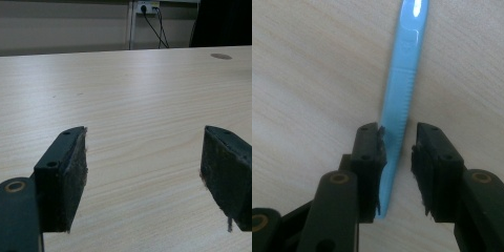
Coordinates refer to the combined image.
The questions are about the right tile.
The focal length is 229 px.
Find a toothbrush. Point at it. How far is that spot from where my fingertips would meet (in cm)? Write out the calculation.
Where the fingertips would meet: pixel (394, 139), depth ≈ 11.2 cm
Toothbrush: pixel (401, 94), depth ≈ 11.6 cm
Forward = object depth - fingertip depth = 11.6 - 11.2 = 0.4 cm
Right of the fingertips ≈ 0.4 cm
Down from the fingertips ≈ -2.2 cm
Straight-line distance = sqrt(forward^2 + right^2 + down^2) = sqrt(0.4^2 + 0.4^2 + (-2.2)^2) = 2.3 cm
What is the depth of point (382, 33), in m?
0.111
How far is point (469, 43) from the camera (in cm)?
11.1
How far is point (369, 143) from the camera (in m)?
0.083
